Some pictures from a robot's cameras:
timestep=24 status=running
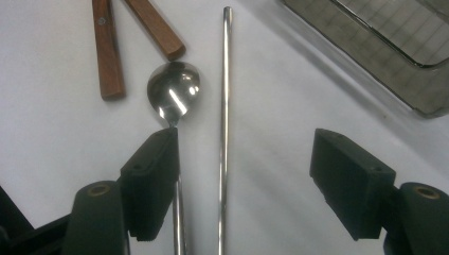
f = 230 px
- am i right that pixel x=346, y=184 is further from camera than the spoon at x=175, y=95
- No
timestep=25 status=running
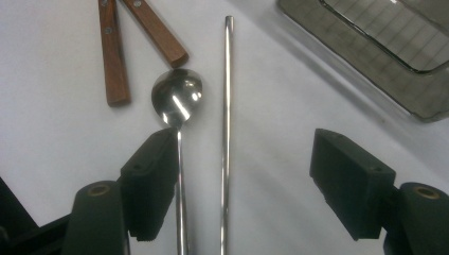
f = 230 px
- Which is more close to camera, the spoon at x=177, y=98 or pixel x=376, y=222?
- Pixel x=376, y=222
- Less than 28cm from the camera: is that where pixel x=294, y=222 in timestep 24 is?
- Yes
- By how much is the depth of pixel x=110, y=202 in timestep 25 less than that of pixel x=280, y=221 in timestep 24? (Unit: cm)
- 9cm
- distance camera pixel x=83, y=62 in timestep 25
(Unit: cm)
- Roughly 18cm
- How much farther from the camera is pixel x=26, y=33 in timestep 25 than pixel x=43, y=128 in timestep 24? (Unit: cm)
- 3cm
